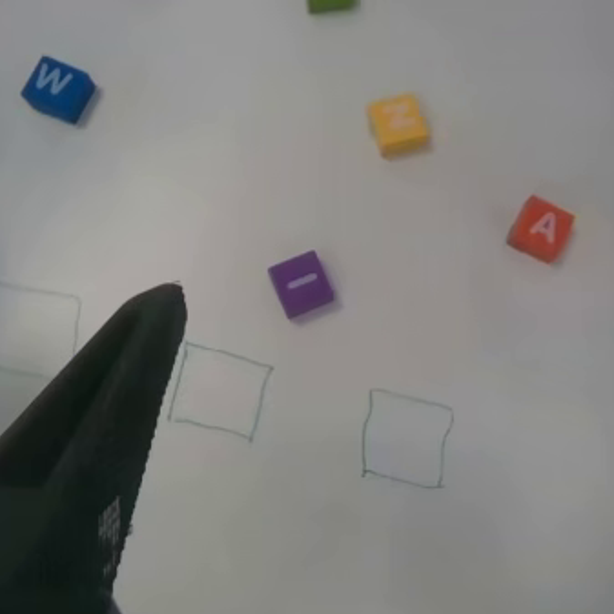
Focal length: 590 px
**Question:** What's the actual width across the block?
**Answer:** 35 millimeters.

